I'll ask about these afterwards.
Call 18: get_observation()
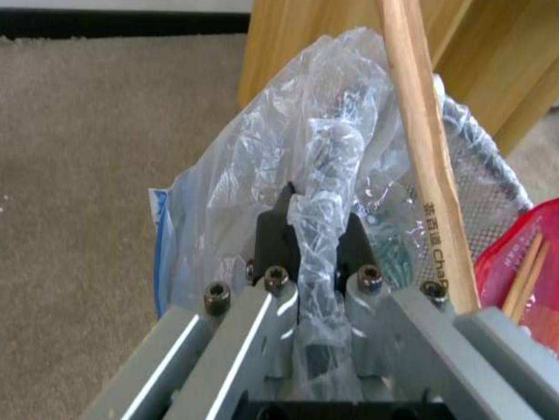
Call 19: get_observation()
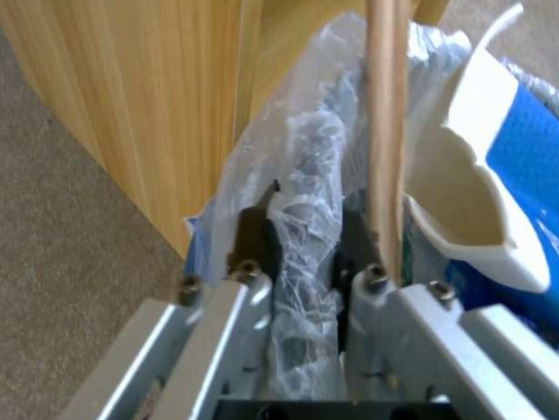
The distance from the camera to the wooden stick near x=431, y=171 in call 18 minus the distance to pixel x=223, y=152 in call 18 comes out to -4.1 cm.
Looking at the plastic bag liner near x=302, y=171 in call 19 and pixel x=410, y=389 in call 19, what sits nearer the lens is pixel x=410, y=389 in call 19.
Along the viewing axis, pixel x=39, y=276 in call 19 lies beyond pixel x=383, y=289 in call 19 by 27.9 cm.
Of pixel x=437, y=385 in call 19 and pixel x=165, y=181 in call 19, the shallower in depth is pixel x=437, y=385 in call 19.
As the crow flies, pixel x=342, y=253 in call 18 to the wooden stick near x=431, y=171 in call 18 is 4.6 cm.
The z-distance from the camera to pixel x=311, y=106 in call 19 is 13.4 cm.
